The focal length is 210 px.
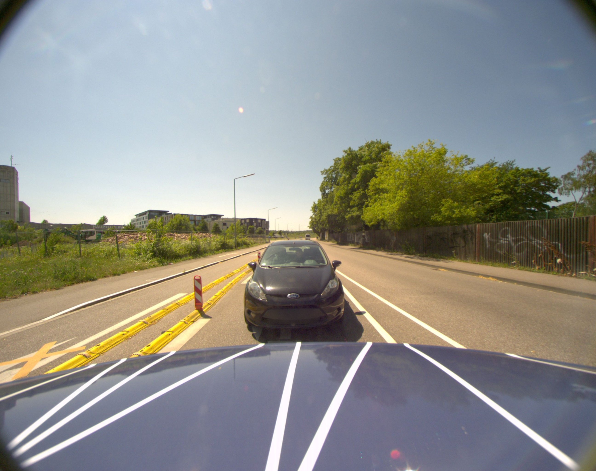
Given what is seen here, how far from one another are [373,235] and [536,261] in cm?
1476

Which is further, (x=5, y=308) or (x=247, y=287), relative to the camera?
(x=5, y=308)

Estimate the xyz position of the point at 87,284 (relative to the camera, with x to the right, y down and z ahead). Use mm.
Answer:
(-7405, 1615, 7327)

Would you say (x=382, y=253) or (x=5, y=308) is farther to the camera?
(x=382, y=253)

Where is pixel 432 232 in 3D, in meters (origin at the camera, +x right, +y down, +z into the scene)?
(8.99, -0.33, 14.14)

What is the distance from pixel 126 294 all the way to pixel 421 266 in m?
13.0

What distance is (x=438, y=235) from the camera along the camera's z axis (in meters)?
13.6

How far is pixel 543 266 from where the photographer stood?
8.07 metres

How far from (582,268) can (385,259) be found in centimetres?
847

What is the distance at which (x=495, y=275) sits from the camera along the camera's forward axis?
824 centimetres

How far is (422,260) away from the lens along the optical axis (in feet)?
43.1

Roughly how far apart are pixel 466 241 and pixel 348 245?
1912cm

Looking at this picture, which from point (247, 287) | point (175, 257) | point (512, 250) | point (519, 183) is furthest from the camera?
point (519, 183)

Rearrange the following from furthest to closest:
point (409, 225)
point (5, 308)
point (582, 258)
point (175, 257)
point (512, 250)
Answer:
1. point (409, 225)
2. point (175, 257)
3. point (512, 250)
4. point (582, 258)
5. point (5, 308)

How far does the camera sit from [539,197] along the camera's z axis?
42485mm

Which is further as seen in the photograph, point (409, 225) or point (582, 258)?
point (409, 225)

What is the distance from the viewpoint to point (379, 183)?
2031 cm

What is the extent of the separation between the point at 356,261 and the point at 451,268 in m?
5.04

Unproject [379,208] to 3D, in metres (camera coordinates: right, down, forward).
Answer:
(6.61, -2.41, 17.24)

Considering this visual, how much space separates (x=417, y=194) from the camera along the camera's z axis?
15601 mm

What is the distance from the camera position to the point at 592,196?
145ft

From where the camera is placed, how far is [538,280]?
7290mm

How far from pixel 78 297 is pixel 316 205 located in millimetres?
59733
